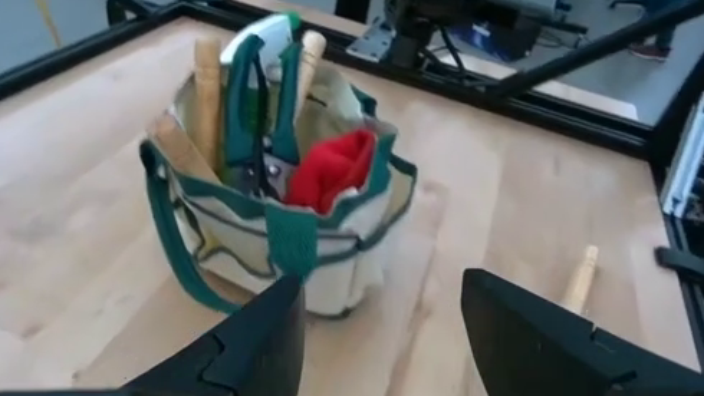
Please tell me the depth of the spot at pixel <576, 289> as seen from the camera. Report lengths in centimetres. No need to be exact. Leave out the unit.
44

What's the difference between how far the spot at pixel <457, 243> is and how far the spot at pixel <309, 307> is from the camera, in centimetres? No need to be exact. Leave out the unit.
12

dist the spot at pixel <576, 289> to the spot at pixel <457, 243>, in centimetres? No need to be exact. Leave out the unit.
12

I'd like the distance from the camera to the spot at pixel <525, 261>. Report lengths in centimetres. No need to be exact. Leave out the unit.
46

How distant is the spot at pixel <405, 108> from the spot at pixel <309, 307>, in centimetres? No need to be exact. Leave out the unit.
38

